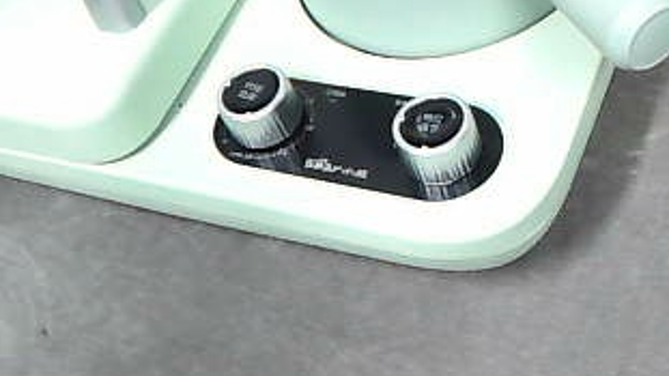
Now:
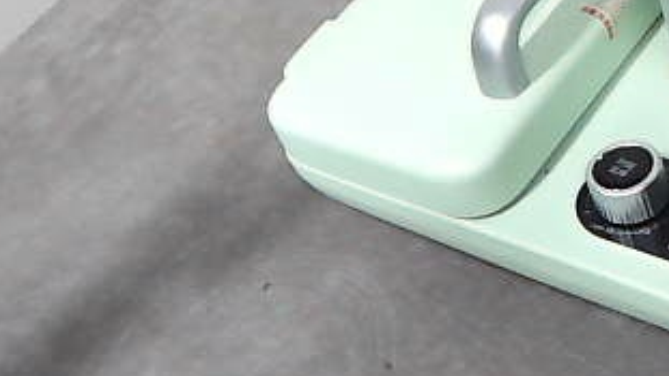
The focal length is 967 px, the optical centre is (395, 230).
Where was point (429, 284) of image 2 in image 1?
[79, 240]
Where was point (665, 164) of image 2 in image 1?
[293, 84]
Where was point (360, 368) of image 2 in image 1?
[13, 340]
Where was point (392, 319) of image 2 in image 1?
[43, 282]
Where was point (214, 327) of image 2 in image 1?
out of view
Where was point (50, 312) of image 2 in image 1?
out of view
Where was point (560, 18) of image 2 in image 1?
out of view
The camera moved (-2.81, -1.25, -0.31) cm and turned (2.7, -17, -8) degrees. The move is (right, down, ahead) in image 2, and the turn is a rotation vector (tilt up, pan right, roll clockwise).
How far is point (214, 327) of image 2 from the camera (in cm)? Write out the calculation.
Same point in image 1: out of view, so can't triangulate
Estimated depth ≈ 56.3 cm
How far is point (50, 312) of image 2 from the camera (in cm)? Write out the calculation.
Same point in image 1: out of view, so can't triangulate
Estimated depth ≈ 63.0 cm
